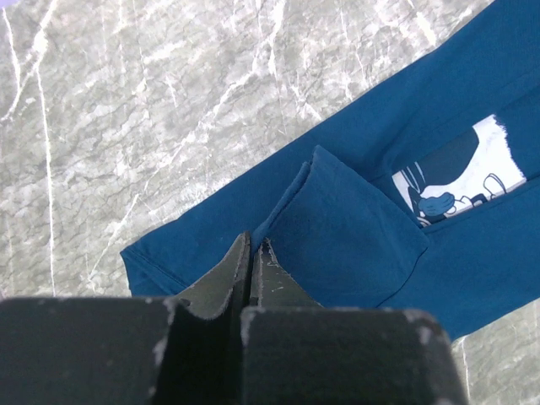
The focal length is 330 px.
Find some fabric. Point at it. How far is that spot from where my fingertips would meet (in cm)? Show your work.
Where the fingertips would meet: pixel (255, 243), depth ≈ 14.9 cm
Fabric: pixel (396, 189), depth ≈ 29.2 cm
Forward = object depth − fingertip depth = 29.2 − 14.9 = 14.3 cm
Right of the fingertips ≈ 11.9 cm
Down from the fingertips ≈ -3.1 cm
Straight-line distance = √(forward² + right² + down²) = √(14.3² + 11.9² + (-3.1)²) = 18.9 cm
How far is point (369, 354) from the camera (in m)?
0.031
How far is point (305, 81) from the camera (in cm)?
30.0
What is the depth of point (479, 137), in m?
0.295
